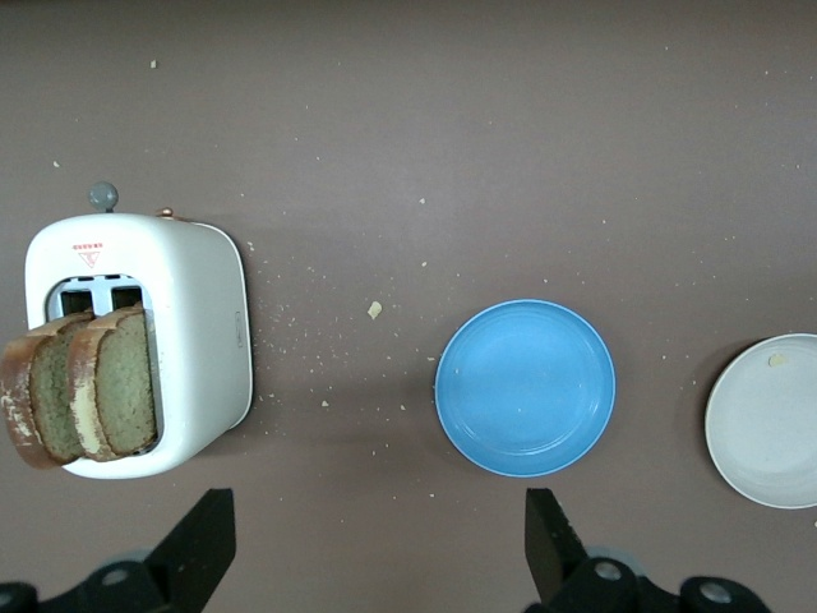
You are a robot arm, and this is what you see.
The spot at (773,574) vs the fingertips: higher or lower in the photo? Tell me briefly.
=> The spot at (773,574) is lower in the photo.
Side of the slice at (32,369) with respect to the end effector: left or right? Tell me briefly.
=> The slice at (32,369)? left.
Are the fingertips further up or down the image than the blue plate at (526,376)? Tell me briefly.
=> The fingertips are further down in the image.
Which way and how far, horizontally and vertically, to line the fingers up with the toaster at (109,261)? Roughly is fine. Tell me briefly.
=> Shift 23 cm to the left and 8 cm up.
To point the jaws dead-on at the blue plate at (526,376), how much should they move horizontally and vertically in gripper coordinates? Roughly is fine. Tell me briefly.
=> You'd move 14 cm to the right and 4 cm down.
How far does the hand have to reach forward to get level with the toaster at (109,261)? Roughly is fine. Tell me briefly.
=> About 24 cm along the axis.
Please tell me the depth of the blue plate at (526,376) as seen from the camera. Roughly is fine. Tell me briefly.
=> The depth is 56 cm.
